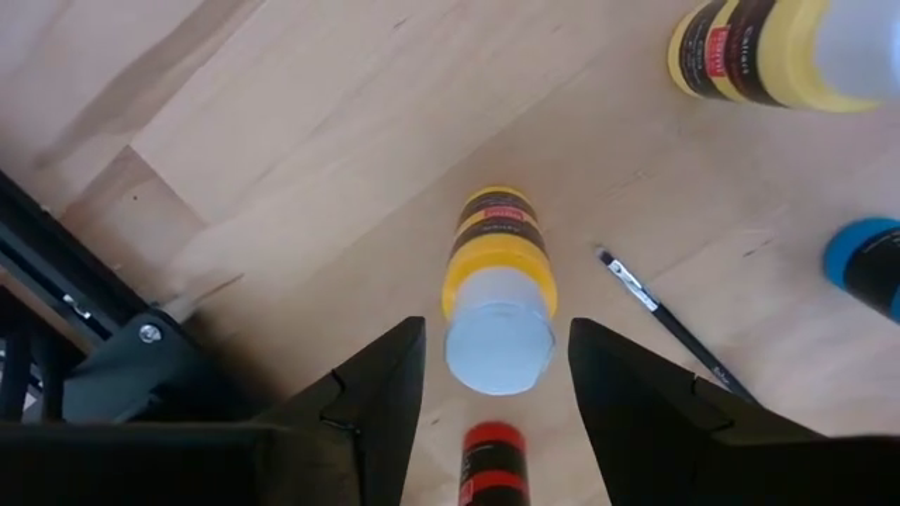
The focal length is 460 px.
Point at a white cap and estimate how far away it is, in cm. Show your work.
Pixel: (498, 350)
Edges: (449, 331), (551, 331)
Span in pixels = 551 − 449 = 102 px
Physical span ≈ 2.4 cm
Distance = focal length × physical span / span in pixels = 460 × 2.4 / 102 = 10.8 cm
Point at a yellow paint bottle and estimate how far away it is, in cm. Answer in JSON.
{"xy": [785, 54], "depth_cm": 10.3}
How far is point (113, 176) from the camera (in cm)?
20.4
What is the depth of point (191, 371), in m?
0.213
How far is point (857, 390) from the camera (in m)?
0.218
